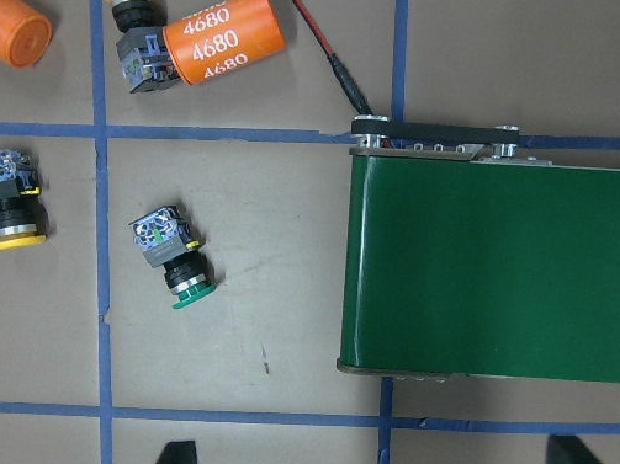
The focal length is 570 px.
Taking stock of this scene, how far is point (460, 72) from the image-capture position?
0.450 meters

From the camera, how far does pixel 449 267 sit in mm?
396

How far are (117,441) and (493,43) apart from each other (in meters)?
0.455

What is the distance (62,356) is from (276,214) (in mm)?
222

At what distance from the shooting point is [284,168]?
1.526 ft

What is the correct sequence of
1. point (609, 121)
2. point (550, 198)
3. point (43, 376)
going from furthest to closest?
point (43, 376), point (609, 121), point (550, 198)

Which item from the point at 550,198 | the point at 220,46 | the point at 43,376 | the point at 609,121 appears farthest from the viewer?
the point at 43,376

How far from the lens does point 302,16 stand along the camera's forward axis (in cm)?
45.2

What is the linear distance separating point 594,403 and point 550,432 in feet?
0.146

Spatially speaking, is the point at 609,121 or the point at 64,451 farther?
the point at 64,451

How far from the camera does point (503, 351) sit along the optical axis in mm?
397

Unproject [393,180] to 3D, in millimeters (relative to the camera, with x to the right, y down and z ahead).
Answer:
(57, -35, 390)

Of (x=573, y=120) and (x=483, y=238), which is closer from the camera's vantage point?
(x=483, y=238)

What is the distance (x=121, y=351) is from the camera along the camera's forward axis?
488 mm

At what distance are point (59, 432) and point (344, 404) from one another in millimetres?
249

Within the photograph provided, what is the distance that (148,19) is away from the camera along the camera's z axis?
0.431 m

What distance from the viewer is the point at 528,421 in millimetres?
477

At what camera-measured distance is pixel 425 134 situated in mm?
394

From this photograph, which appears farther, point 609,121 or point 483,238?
point 609,121

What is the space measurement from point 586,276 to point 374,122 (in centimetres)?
18.2

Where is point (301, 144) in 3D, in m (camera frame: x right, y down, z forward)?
(-0.007, -0.070, 0.462)

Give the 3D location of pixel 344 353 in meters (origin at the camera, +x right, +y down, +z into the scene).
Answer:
(0.025, 0.088, 0.407)

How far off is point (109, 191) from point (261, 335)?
6.84 inches
